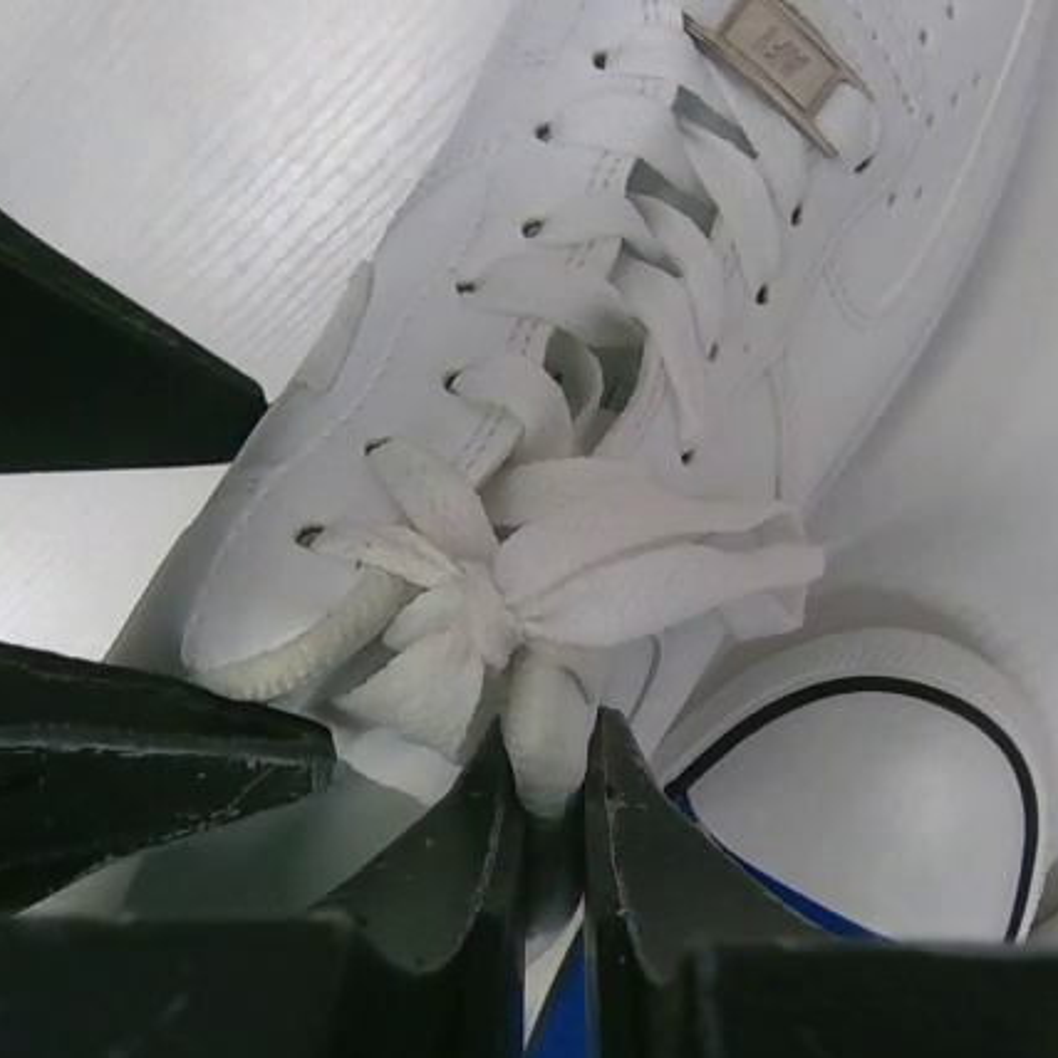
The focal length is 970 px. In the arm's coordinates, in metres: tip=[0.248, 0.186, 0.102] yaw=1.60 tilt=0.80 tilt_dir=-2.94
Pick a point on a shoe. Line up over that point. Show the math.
Shoe: at (863, 766)
Going straight down, the gripper lands at: (629, 653)
Gap right in the picture: about 0.052 m
Gap up in the picture: about -0.016 m
Picture right, in the arm's axes = (cos(yaw), sin(yaw)) = (cos(1.60), sin(1.60)) = (-0.029, 1.000)
Picture up, in the arm's axes = (-sin(yaw), cos(yaw)) = (-1.000, -0.029)
Move = gap right * picture right + gap up * picture up = 0.052 * (-0.029, 1.000) + (-0.016) * (-1.000, -0.029) = (0.014, 0.052) m
Goal = tip + move = (0.248, 0.186) + (0.014, 0.052) = (0.262, 0.238) m
Distance to move = sqrt(0.014^2 + 0.052^2) = 0.054 m
Lined up before moving (within 0.02 m)? 0.054 >= 0.02, so no
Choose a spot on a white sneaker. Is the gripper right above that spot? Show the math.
White sneaker: at (665, 273)
Going straight down, the gripper lands at: (629, 653)
Gap right in the picture: about 0.014 m
Gap up in the picture: about 0.069 m
Picture right, in the arm's axes = (cos(yaw), sin(yaw)) = (cos(1.60), sin(1.60)) = (-0.029, 1.000)
Picture up, in the arm's axes = (-sin(yaw), cos(yaw)) = (-1.000, -0.029)
Move = gap right * picture right + gap up * picture up = 0.014 * (-0.029, 1.000) + 0.069 * (-1.000, -0.029) = (-0.069, 0.012) m
Goal = tip + move = (0.248, 0.186) + (-0.069, 0.012) = (0.179, 0.198) m
Distance to move = sqrt((-0.069)^2 + 0.012^2) = 0.070 m
Lined up (within 0.02 m)? 0.070 >= 0.02, so no
